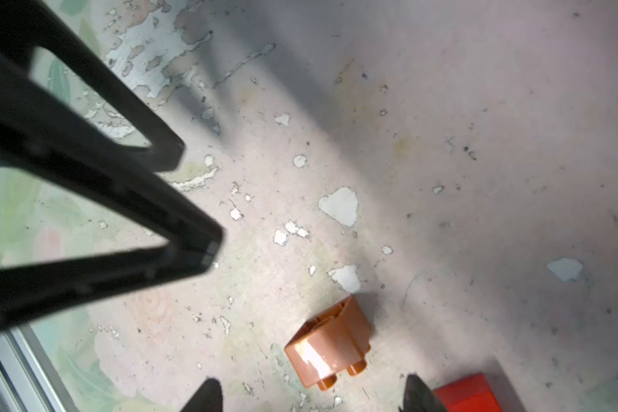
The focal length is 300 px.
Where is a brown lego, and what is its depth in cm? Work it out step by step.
Position in the image: (327, 348)
Opposite edges: (294, 369), (370, 325)
Apparent size = √((370 - 294)² + (369 - 325)²) = 88 px
Real size ≈ 4.1 cm
Depth = focal length · real size / apparent size = 300 · 4.1 / 88 = 14.0 cm
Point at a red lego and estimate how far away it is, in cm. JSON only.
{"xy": [466, 396], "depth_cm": 13.1}
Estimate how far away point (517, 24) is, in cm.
13.0
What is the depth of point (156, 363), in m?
0.200
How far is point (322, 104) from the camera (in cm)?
15.8
